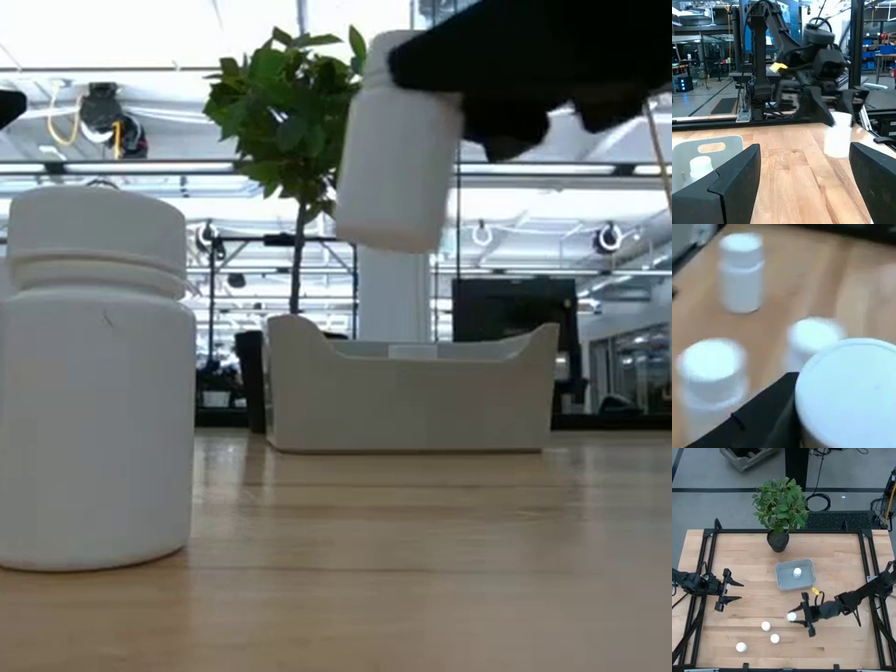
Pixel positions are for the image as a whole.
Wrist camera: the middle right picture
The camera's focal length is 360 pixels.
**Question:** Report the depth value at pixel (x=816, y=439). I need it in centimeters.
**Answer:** Roughly 8.1 cm

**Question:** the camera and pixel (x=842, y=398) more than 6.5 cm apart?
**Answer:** Yes

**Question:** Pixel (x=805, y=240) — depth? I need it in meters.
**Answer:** Roughly 0.492 m

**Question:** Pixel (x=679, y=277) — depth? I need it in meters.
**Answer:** Roughly 0.399 m

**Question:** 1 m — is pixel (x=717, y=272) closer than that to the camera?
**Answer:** Yes

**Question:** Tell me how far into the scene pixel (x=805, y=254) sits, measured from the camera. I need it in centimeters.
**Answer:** Roughly 46.1 cm

